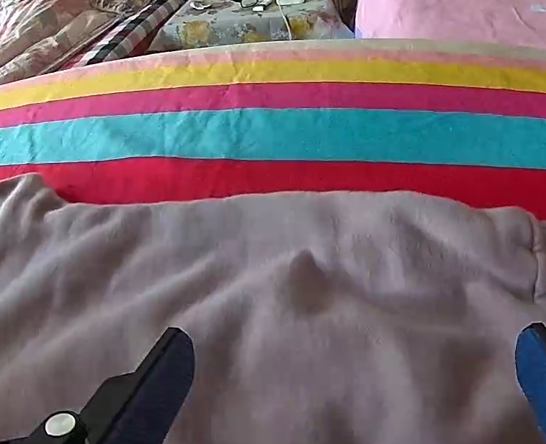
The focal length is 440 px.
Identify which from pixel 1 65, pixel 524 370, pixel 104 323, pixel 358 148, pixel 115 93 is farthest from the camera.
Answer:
pixel 1 65

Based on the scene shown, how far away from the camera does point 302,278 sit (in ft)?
0.638

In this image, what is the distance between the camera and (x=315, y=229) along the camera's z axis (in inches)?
8.42

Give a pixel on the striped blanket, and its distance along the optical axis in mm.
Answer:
(282, 128), 310 mm

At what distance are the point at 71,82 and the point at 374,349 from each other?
0.433m

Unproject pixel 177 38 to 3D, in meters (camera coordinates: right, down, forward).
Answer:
(-0.279, -0.496, 1.134)

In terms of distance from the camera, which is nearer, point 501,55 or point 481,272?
point 481,272

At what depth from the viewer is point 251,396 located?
0.539 feet

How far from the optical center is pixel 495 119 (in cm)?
28.9

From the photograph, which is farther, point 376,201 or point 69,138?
point 69,138

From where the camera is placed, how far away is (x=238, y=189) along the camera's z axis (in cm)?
27.2

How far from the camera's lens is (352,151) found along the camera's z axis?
0.282 meters

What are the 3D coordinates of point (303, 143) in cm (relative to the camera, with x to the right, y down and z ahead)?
(2.0, -5.3, 29.5)

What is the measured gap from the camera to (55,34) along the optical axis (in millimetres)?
1074

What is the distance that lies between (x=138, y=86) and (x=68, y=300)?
24.8cm

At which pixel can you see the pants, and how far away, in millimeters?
[297,316], 183 millimeters

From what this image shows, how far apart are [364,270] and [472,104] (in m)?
0.194

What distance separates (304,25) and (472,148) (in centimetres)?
91.1

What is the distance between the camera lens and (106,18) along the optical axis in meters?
1.182
